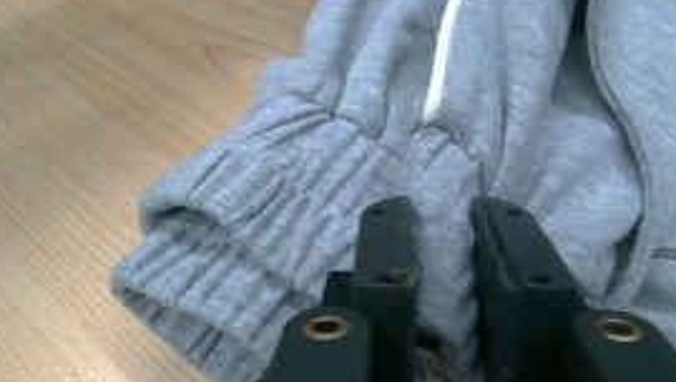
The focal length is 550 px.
How far apart are the spot at pixel (224, 8) and the spot at pixel (209, 282) in real space, point to point? Answer in cm. Format: JSON
Answer:
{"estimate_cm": 16.9}
I need to know which of the spot at pixel (209, 282) and the spot at pixel (664, 370) is farther from the camera. Format: JSON
Answer:
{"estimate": "spot at pixel (209, 282)"}
Is the spot at pixel (31, 177) or the spot at pixel (224, 8) the nearer one? Format: JSON
Answer:
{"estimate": "spot at pixel (31, 177)"}
